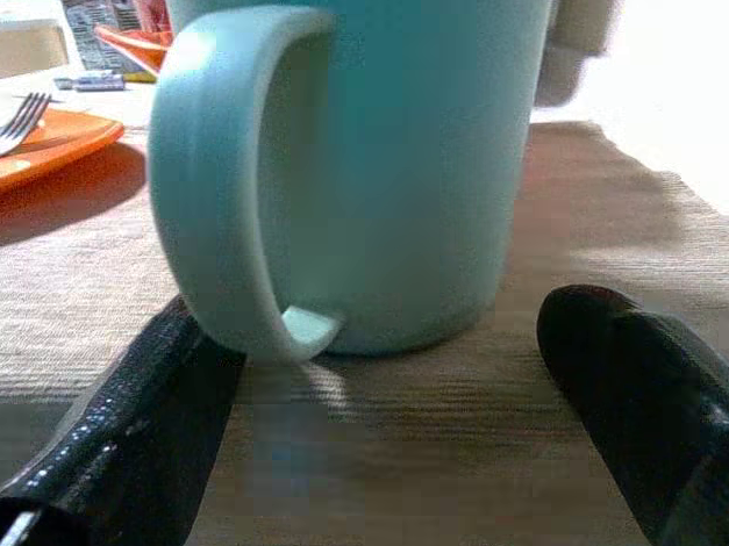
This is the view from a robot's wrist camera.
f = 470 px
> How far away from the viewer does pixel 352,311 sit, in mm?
92mm
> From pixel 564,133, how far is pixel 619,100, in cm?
5.2cm
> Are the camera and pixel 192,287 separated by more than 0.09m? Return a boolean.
false
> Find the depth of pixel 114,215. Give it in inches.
6.7in
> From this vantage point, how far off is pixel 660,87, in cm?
23.9cm
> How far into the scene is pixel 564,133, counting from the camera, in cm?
24.9cm
